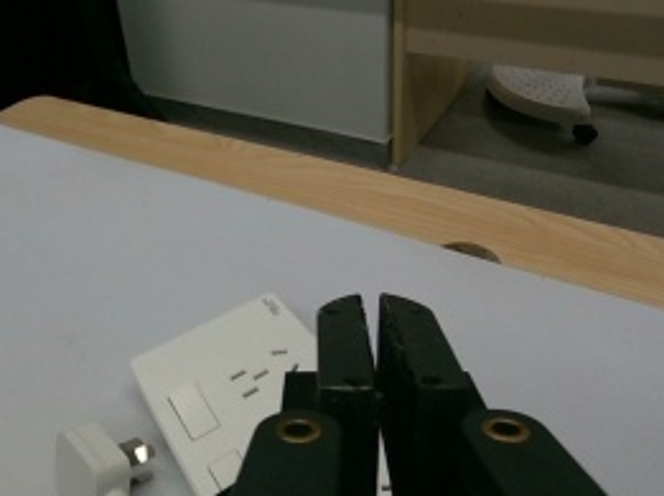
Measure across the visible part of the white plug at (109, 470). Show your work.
True size ≈ 3.8 cm
Opposite edges: (57, 470), (146, 470)
Size in the image = 146 − 57 = 89 px
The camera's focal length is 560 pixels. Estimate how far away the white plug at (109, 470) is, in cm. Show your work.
Distance = focal length × true size ÷ size in the image = 560 × 3.8 ÷ 89 = 23.9 cm
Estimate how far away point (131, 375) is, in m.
0.301
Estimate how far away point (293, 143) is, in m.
1.669
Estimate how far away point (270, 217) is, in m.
0.395
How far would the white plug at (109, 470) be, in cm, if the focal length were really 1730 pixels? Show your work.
Distance = focal length × true size ÷ size in the image = 1730 × 3.8 ÷ 89 = 73.9 cm
